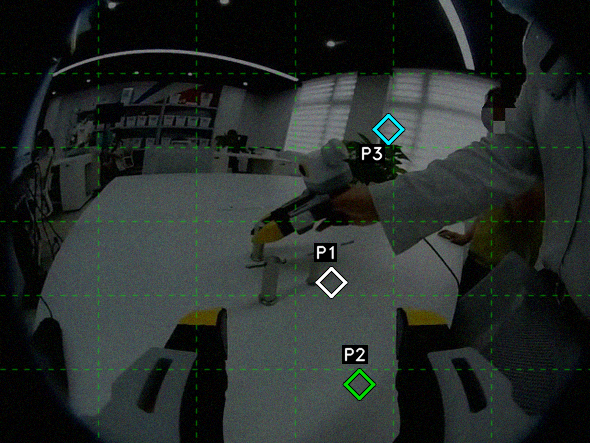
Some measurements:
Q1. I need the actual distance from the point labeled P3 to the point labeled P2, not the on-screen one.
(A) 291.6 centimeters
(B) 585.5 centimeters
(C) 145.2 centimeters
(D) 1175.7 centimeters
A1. A

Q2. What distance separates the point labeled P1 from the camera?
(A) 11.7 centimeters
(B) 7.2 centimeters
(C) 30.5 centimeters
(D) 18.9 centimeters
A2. C

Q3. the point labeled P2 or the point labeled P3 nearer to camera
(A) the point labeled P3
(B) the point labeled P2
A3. B

